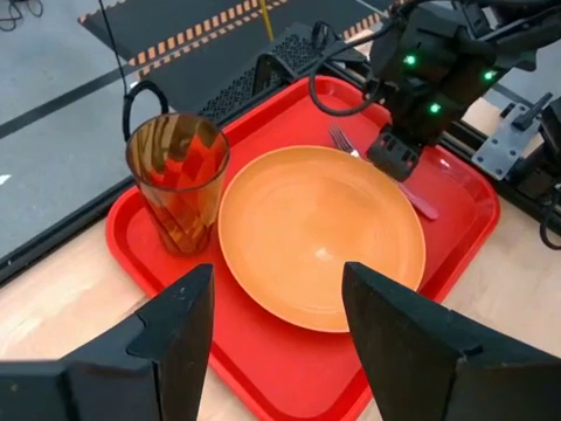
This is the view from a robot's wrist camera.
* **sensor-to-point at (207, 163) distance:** 36.9 cm
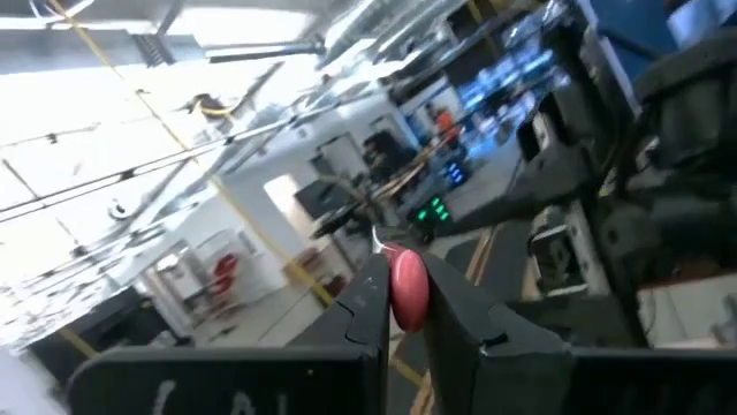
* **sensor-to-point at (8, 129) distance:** 315.5 cm
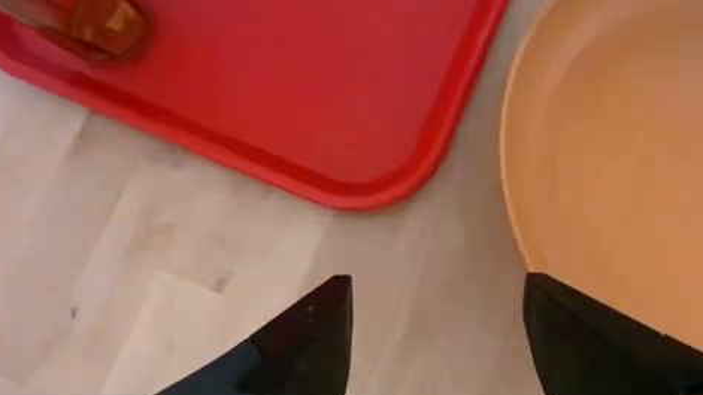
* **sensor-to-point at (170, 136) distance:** 33.7 cm
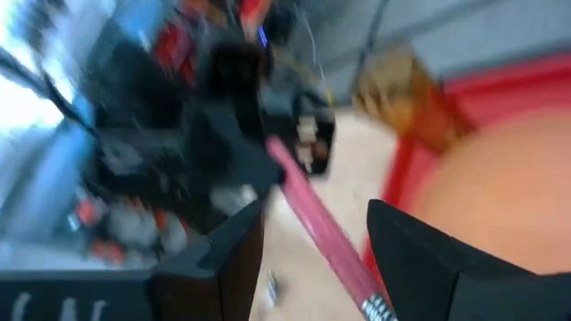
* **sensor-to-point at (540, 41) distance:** 118.3 cm
